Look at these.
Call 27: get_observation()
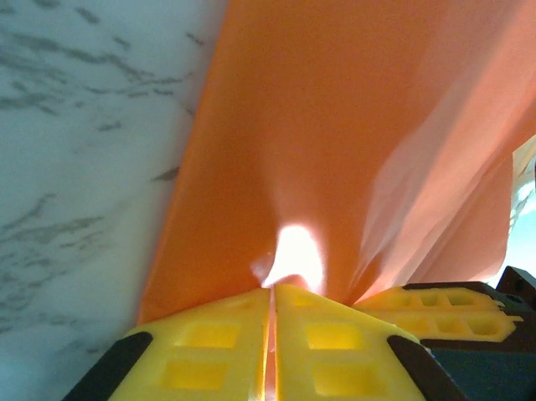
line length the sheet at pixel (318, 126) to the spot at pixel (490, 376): 0.100 metres
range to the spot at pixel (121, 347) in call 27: 0.060 metres
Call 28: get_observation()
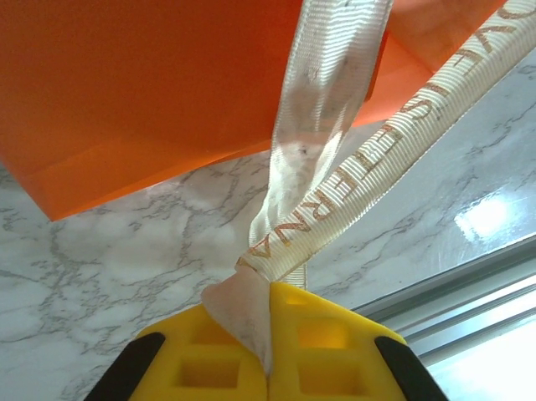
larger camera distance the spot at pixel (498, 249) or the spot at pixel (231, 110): the spot at pixel (498, 249)
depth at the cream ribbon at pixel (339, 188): 0.083 metres
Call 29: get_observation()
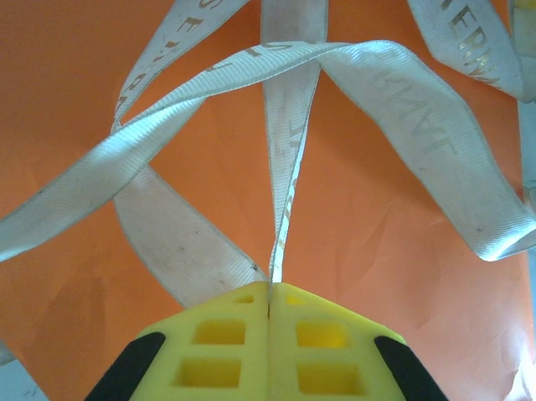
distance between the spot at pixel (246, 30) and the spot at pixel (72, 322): 0.140 metres
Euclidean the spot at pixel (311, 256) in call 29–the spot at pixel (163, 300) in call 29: 0.066 metres
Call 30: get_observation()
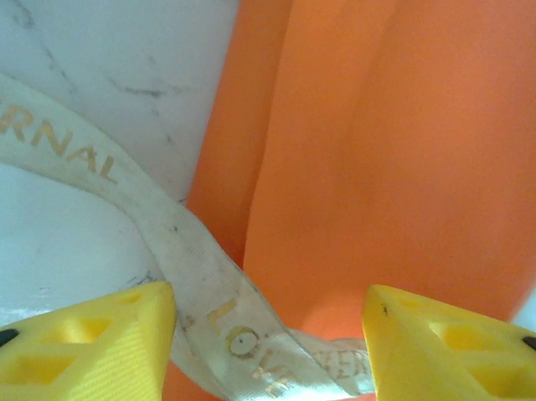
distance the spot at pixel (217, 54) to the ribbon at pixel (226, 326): 0.090 metres
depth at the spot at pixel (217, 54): 0.114 metres
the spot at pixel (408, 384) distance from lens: 0.067 metres
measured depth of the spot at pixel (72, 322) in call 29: 0.136 metres
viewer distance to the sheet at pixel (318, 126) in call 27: 0.081 metres
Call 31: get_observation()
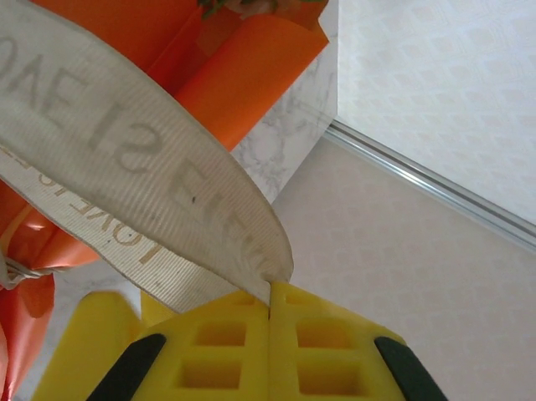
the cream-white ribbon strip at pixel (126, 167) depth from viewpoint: 0.062 metres
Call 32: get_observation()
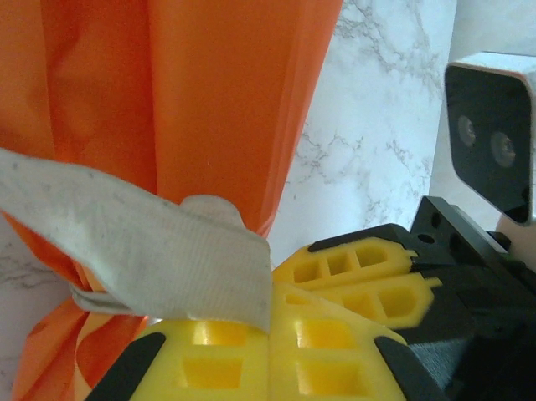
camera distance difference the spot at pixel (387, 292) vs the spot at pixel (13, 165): 0.030 metres
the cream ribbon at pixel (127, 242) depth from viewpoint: 0.062 metres
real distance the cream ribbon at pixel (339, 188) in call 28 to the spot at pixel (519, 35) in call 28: 0.058 metres
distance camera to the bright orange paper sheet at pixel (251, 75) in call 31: 0.166 metres
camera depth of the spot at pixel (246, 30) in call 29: 0.129 metres
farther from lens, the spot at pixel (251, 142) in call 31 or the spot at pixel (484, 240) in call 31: the spot at pixel (484, 240) in call 31
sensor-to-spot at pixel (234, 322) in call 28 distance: 0.070 metres
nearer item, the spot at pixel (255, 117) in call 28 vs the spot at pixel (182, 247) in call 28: the spot at pixel (255, 117) in call 28
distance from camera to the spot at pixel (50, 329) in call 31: 0.344 metres
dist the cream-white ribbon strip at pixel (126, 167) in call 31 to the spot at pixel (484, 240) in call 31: 0.780 metres
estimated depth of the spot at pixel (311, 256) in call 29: 0.140 metres
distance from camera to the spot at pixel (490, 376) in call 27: 0.106 metres
